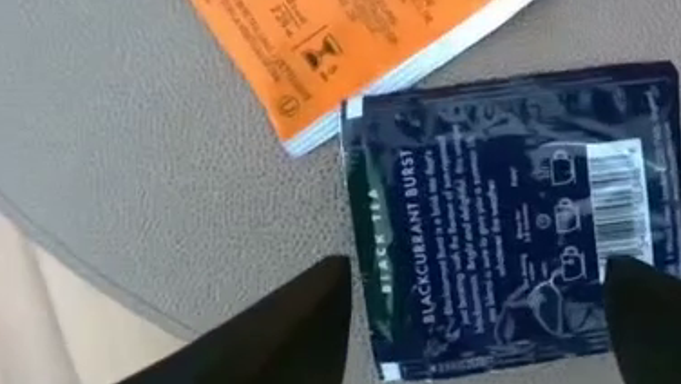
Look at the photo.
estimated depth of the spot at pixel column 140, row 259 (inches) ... 5.8
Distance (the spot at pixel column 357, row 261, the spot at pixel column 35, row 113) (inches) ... 3.3
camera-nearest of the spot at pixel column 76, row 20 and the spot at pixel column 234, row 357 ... spot at pixel column 234, row 357
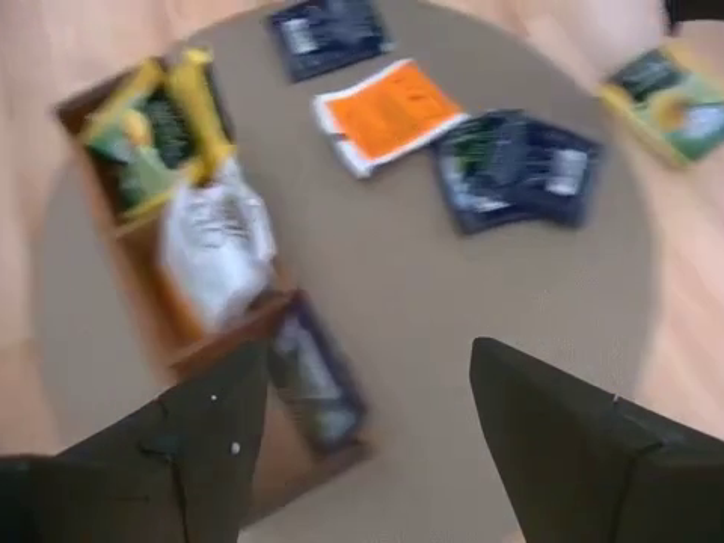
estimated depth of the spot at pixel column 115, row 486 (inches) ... 1.6
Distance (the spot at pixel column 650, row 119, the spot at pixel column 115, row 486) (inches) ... 14.0
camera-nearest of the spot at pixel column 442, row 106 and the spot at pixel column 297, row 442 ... spot at pixel column 297, row 442
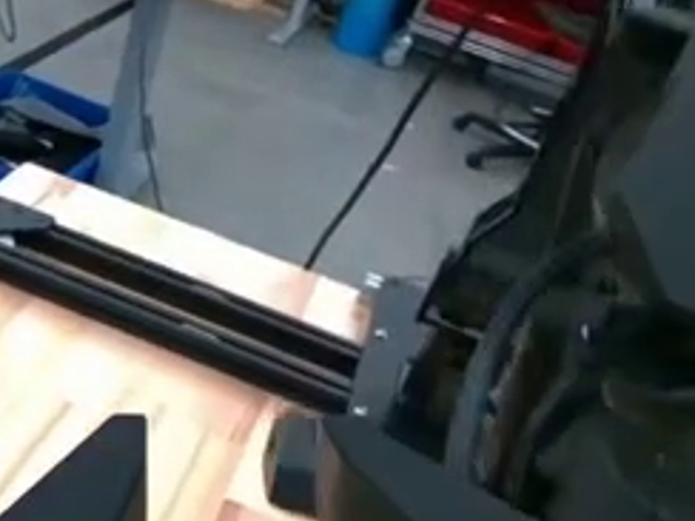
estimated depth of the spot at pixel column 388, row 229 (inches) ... 116.3
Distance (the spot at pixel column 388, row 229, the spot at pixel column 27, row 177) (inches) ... 87.0
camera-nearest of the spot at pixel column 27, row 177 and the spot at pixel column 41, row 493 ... spot at pixel column 41, row 493
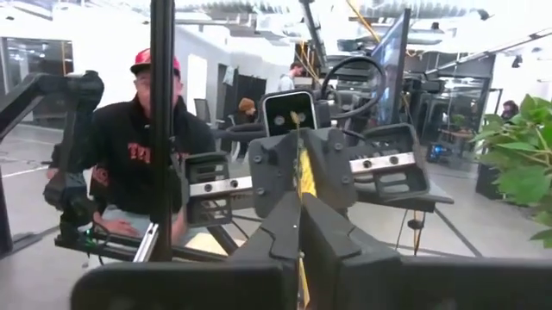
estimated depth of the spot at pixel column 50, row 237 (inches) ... 85.1
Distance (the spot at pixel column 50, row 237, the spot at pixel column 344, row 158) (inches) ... 107.9
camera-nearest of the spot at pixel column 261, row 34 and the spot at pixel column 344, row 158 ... spot at pixel column 344, row 158
